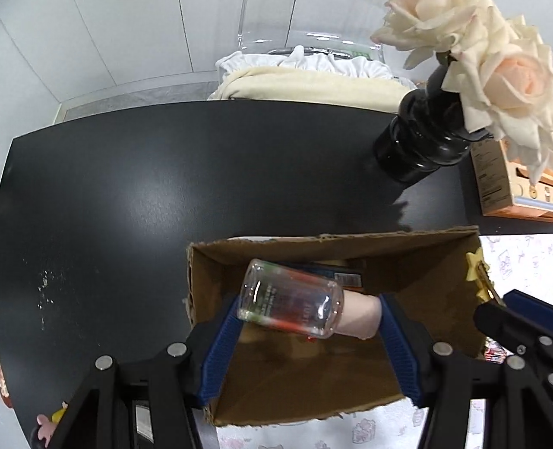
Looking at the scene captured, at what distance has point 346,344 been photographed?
9.53 inches

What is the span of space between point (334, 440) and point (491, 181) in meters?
0.40

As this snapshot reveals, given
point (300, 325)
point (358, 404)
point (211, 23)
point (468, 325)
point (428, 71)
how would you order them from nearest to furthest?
point (300, 325) → point (358, 404) → point (468, 325) → point (211, 23) → point (428, 71)

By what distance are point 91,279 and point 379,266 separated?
32.8 cm

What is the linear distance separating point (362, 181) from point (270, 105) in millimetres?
148

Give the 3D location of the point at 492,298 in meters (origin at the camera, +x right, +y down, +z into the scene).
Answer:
(0.146, 0.051, 0.131)

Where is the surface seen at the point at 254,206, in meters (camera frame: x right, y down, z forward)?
(-0.023, -0.019, 0.280)

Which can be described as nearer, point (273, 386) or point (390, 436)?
point (273, 386)

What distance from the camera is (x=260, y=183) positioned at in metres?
0.29

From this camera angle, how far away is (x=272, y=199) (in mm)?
283

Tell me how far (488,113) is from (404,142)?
0.409 ft

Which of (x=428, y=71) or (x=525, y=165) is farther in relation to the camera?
(x=428, y=71)

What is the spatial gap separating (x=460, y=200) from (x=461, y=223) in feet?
0.11

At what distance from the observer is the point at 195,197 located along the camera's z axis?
10.96 inches

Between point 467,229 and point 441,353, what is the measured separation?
0.12m

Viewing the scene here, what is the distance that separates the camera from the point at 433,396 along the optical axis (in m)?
0.06

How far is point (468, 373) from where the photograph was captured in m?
0.05

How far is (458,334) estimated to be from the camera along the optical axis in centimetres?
15.9

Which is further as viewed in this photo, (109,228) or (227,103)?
(227,103)

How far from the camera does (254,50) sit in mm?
667

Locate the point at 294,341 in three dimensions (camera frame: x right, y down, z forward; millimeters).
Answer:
(16, 115, 243)

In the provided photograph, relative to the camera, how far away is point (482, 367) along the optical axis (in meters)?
0.06

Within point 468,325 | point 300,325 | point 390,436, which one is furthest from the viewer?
point 390,436
